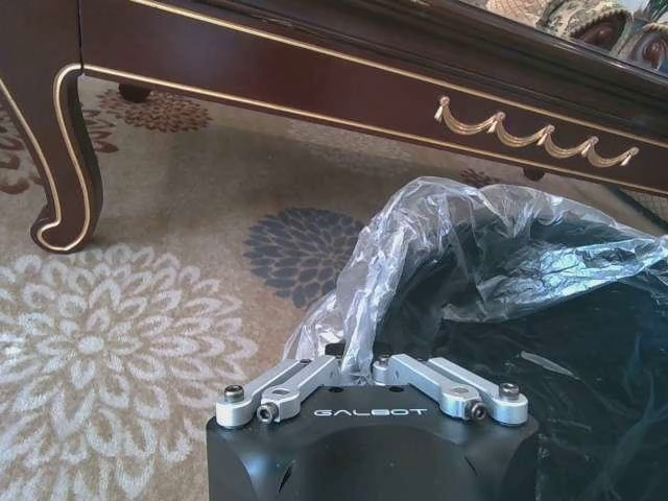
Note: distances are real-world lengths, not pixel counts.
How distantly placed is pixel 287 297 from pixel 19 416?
411 millimetres

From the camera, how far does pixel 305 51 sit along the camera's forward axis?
556 millimetres

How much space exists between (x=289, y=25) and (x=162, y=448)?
55.3 cm

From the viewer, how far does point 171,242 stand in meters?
0.778

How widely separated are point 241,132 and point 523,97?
835 millimetres

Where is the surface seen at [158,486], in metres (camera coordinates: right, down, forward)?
(-0.200, 0.261, 0.461)

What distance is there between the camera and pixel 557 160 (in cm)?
77.7

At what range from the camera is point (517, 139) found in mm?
723

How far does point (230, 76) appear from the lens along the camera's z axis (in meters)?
0.558

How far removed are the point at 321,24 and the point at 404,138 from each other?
0.222 meters

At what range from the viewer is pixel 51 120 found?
21.64 inches

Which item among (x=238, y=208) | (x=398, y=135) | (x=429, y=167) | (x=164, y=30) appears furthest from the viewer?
(x=429, y=167)

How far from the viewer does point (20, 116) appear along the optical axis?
0.540m

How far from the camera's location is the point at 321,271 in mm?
842

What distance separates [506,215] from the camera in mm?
241

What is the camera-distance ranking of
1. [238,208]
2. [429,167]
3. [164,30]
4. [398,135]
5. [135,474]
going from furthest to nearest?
[429,167] → [238,208] → [398,135] → [164,30] → [135,474]

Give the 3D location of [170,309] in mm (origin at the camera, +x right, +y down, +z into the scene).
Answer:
(-263, 86, 656)

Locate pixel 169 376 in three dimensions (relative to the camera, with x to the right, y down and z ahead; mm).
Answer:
(-229, 167, 567)

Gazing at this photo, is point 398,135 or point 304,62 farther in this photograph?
point 398,135

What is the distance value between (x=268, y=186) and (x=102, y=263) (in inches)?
18.17

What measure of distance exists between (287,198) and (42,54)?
58.7 cm

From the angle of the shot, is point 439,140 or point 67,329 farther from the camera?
point 439,140

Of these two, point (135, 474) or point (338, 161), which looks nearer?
point (135, 474)
